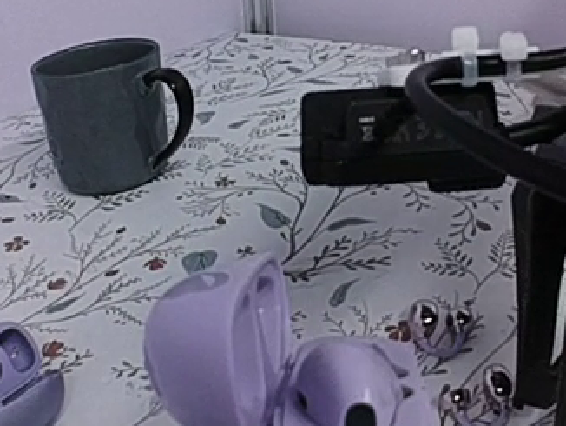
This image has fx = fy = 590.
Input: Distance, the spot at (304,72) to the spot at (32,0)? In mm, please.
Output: 296
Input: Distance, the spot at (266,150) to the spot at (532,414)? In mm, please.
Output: 283
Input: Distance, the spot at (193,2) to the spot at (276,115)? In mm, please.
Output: 319
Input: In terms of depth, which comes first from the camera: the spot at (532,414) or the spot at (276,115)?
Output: spot at (532,414)
